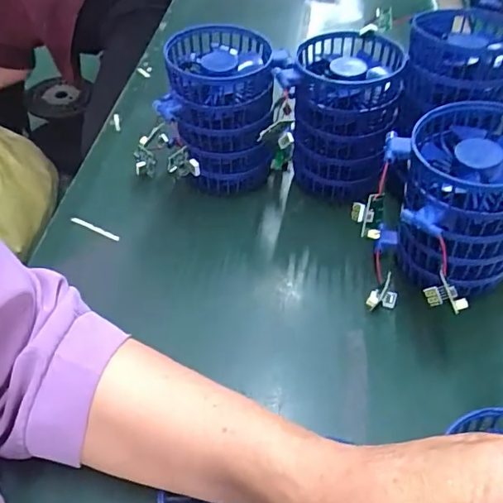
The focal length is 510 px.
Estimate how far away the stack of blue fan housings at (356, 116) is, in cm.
46.5
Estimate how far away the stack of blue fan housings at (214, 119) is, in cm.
46.9
